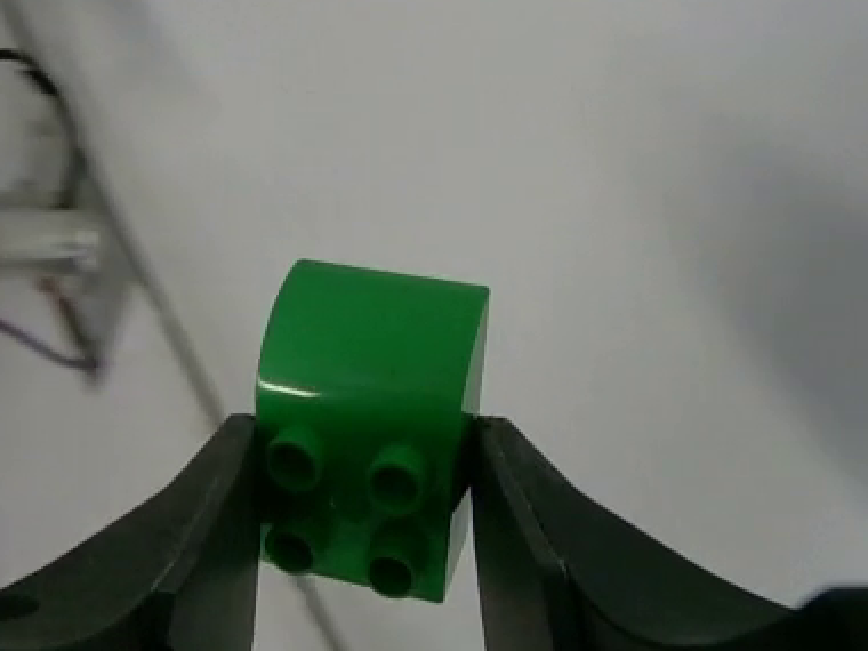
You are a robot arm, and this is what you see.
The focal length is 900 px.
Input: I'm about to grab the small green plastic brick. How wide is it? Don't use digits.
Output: Three centimetres.
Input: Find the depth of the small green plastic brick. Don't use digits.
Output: Thirteen centimetres.
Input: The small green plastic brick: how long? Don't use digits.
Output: Five centimetres.
